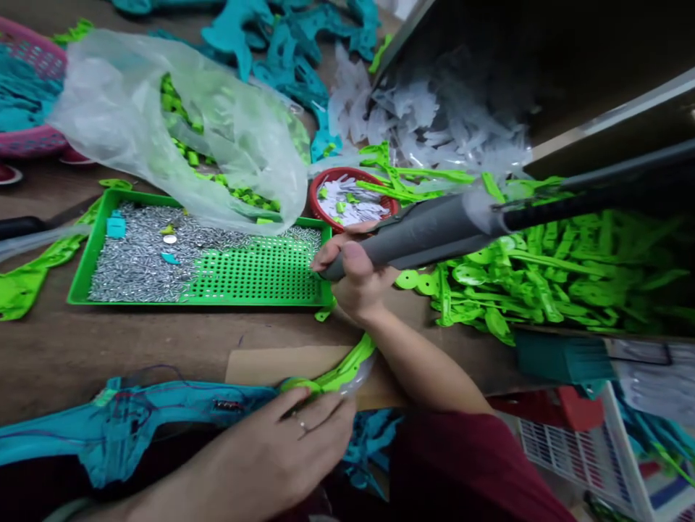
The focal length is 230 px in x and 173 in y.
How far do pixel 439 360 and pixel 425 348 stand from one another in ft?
0.089

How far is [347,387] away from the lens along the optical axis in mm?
278

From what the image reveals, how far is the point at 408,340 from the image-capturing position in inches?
10.24

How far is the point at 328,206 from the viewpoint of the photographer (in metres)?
0.332

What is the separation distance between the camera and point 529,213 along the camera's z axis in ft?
0.376

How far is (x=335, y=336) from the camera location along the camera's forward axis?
30.5 cm

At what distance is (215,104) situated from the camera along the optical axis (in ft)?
0.816

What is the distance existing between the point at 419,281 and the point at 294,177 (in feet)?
0.932

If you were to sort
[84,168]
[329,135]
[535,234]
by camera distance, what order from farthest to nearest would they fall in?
[535,234]
[329,135]
[84,168]

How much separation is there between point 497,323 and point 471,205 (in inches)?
14.93

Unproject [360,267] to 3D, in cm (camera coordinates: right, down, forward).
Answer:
(0.8, 0.6, 17.1)

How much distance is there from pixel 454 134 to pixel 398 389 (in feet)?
1.914

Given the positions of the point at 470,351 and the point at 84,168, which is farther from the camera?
the point at 470,351

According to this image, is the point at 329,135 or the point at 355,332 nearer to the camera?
the point at 355,332

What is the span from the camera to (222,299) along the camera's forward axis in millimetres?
236

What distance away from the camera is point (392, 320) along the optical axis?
0.831ft

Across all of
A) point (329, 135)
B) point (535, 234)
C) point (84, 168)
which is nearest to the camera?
point (84, 168)

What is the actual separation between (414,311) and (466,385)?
0.432ft

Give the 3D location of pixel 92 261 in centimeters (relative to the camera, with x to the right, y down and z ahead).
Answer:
(-23.7, 0.0, 17.5)

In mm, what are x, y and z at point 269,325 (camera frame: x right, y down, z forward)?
(-95, 103, 263)

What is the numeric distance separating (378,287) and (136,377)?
0.841ft

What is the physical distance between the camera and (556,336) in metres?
0.442
